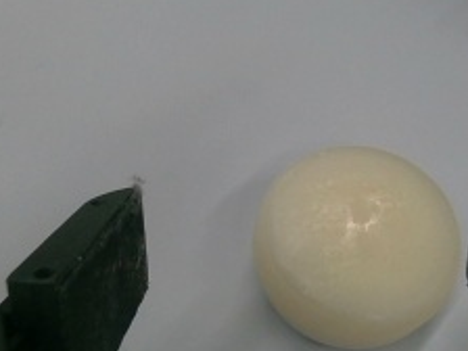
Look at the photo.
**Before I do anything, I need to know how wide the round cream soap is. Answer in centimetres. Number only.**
7

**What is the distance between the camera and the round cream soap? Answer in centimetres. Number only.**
14

